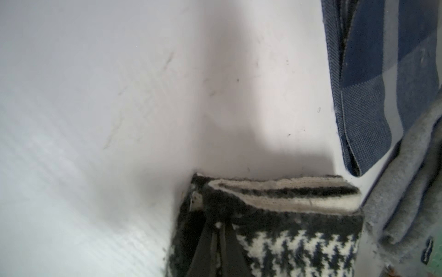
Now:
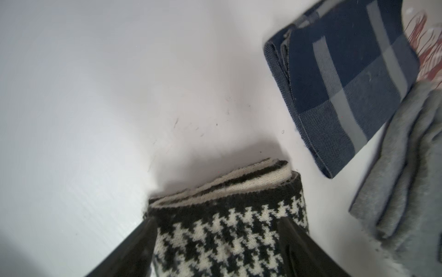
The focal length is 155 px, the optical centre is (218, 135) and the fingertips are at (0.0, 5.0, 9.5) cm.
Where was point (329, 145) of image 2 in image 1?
[365, 136]
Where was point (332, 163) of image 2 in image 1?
[364, 158]
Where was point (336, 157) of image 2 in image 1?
[371, 152]
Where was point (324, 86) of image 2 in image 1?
[382, 54]
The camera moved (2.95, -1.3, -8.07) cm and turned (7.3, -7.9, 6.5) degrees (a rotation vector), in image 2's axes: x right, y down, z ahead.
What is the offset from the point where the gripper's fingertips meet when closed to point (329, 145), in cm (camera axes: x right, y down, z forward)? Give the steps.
In image 1: (365, 136)
Lens distortion: small
Without the rotation = (365, 136) rotated by (-7.3, 7.9, -6.5) degrees = (413, 137)
Shift in x = 413 − 329 = 84 px
Pixels from centre = 413 − 218 = 195 px
Depth = (focal length × move right − pixels from centre × move ahead) ÷ shift = (155 × 2.95 − 195 × (-8.07)) ÷ 84 = (457.25 − (-1573.65)) ÷ 84 = 2030.9 ÷ 84 = 24.2 cm
Right of the camera = (x − centre x) × depth ÷ focal length = (329 − 218) × 24.2 ÷ 155 = 17.3 cm
Down from the camera = (y − centre y) × depth ÷ focal length = (145 − 135) × 24.2 ÷ 155 = 1.6 cm
From the fingertips = (right, down, depth) − fingertips = (17.3, 1.6, 24.2) − (0.0, 5.0, 9.5) = (17.3, -3.4, 14.7) cm
If I closed now, would that point be between the fingertips? no
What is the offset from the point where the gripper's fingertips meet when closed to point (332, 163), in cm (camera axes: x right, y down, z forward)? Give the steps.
In image 1: (364, 158)
Lens distortion: small
Without the rotation = (364, 158) rotated by (-7.3, 7.9, -6.5) degrees = (418, 163)
Shift in x = 418 − 332 = 86 px
Pixels from centre = 418 − 218 = 200 px
Depth = (focal length × move right − pixels from centre × move ahead) ÷ shift = (155 × 2.95 − 200 × (-8.07)) ÷ 86 = (457.25 − (-1614)) ÷ 86 = 2071.25 ÷ 86 = 24.1 cm
Right of the camera ≈ 17.7 cm
Down from the camera ≈ 4.0 cm
From the fingertips = (right, down, depth) − fingertips = (17.7, 4.0, 24.1) − (0.0, 5.0, 9.5) = (17.7, -1.0, 14.6) cm
If I closed now, would that point be between the fingertips? no
